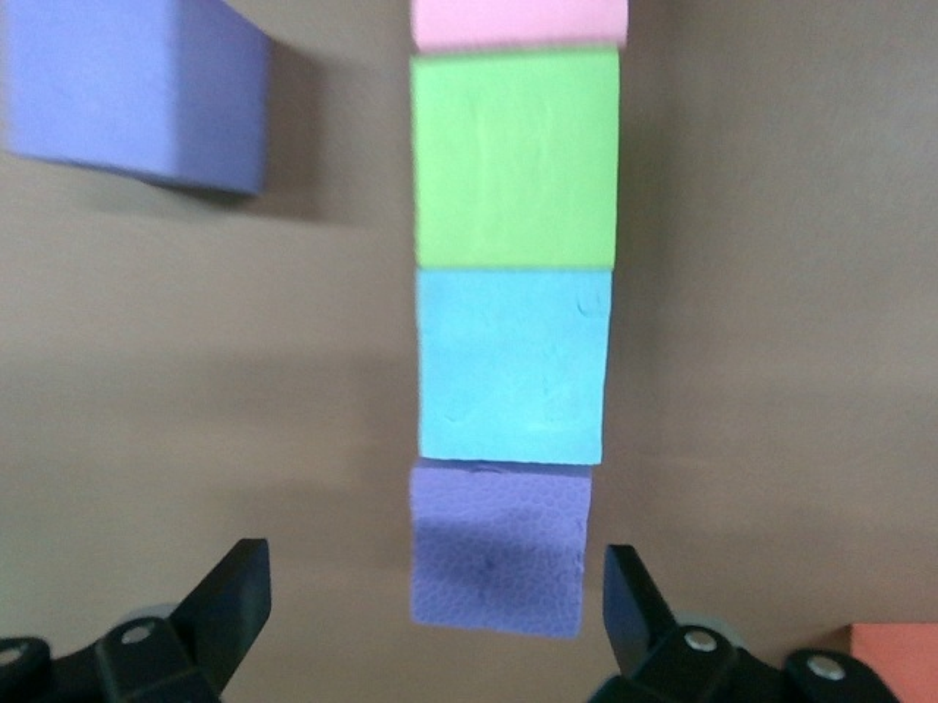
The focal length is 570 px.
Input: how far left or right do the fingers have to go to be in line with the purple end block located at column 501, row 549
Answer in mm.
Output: 19 mm to the right.
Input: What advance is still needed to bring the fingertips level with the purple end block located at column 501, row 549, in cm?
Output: 1.9 cm.
